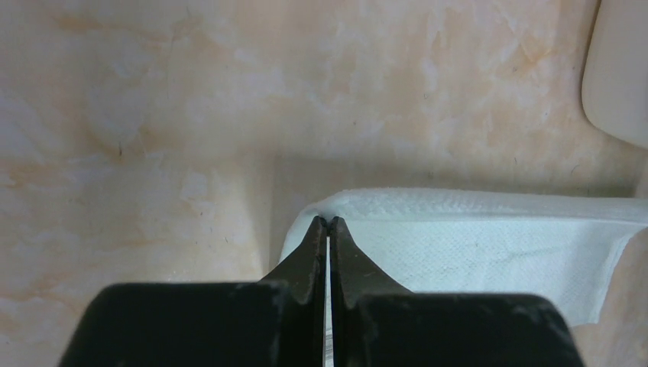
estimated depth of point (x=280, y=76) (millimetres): 194
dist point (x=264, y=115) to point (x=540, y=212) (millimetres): 277
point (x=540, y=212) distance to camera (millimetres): 313
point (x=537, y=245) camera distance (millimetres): 333
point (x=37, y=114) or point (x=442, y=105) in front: point (x=37, y=114)
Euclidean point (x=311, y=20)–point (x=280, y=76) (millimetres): 38
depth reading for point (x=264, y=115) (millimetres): 194
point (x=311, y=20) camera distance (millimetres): 195
